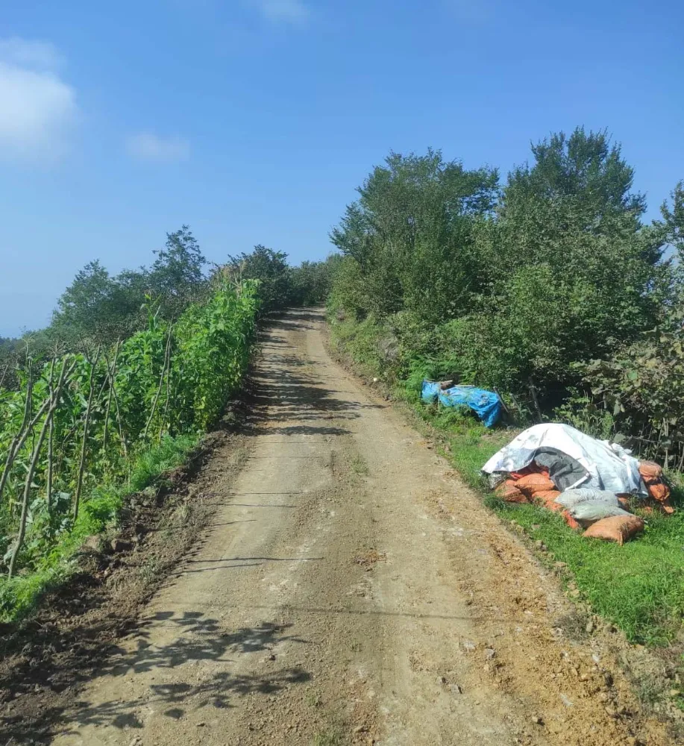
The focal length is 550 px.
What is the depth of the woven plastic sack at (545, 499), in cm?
800.8
